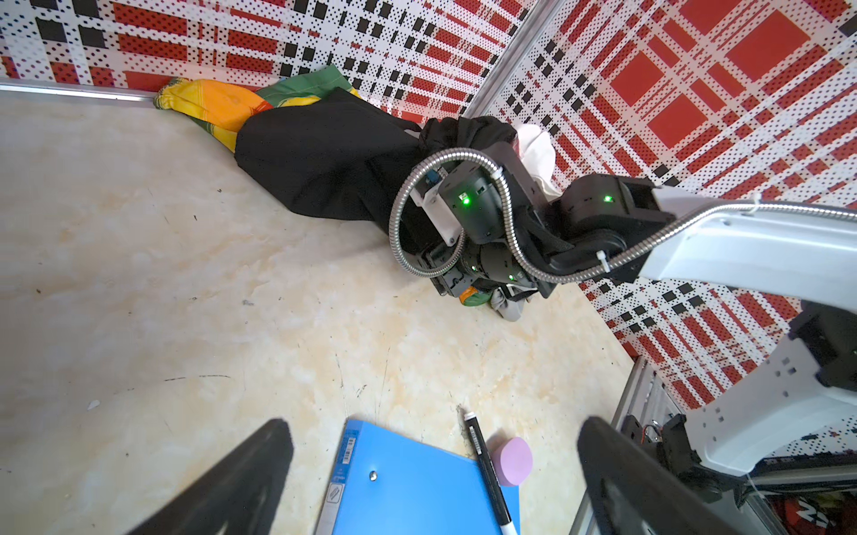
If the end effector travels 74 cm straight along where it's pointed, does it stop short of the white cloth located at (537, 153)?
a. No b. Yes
a.
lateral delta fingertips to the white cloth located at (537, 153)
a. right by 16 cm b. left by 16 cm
a.
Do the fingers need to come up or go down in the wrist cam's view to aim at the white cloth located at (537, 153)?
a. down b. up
b.
